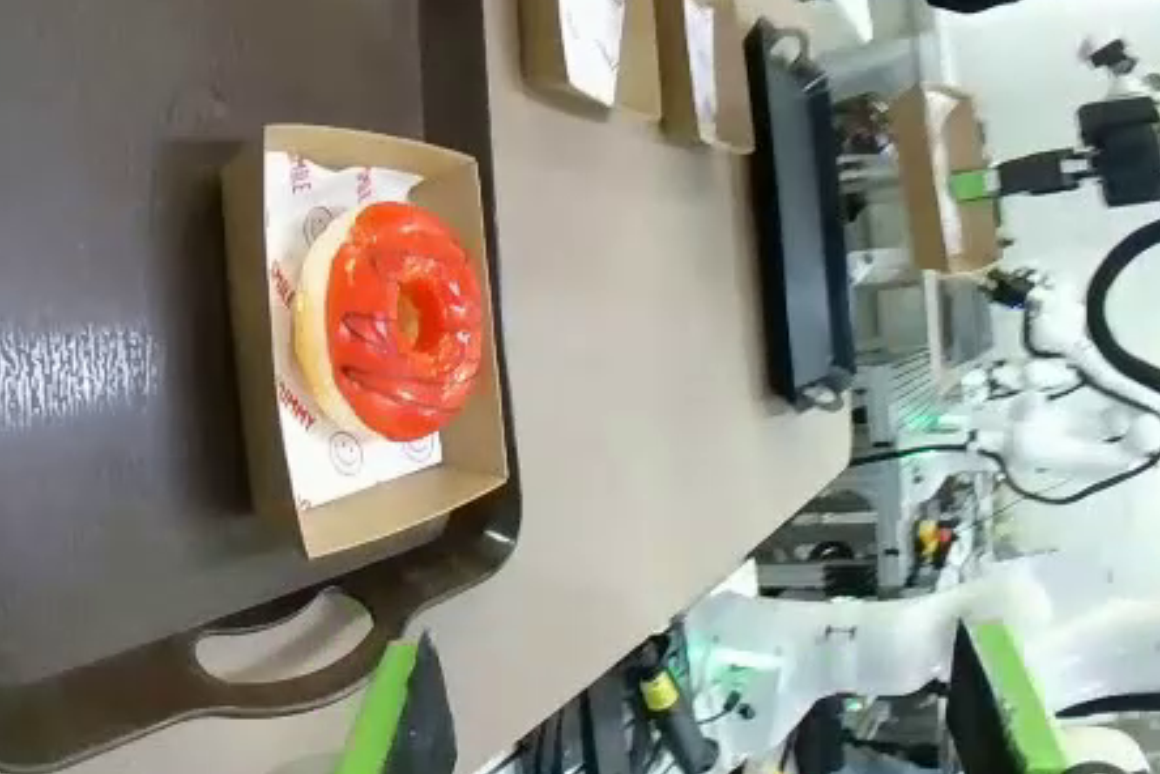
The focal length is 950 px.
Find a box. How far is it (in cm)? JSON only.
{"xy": [471, 469], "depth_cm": 40.4}
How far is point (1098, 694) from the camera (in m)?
0.891
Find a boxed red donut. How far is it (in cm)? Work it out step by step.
Location: (314, 189)
Endpoints: (344, 132), (386, 538)
Size in pixels = sqrt((386 - 344)^2 + (538 - 132)^2) = 408 px
True size ≈ 15.4 cm
Depth = focal length * true size / size in pixels = 950 * 15.4 / 408 = 35.9 cm
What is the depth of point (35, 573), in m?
0.226
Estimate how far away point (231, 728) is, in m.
0.288
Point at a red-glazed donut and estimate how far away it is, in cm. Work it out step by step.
Location: (390, 359)
Endpoints: (390, 202), (390, 437)
Size in pixels = 437 - 202 = 235 px
True size ≈ 9.0 cm
Depth = focal length * true size / size in pixels = 950 * 9.0 / 235 = 36.4 cm
